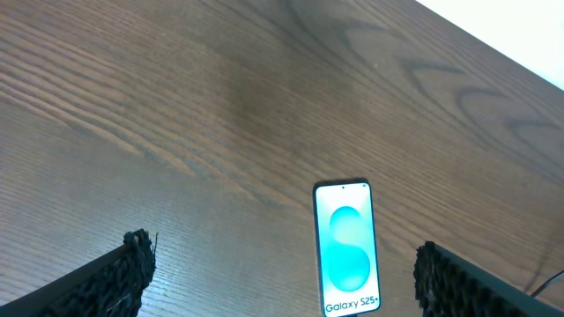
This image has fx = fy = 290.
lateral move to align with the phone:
0.075 meters to the right
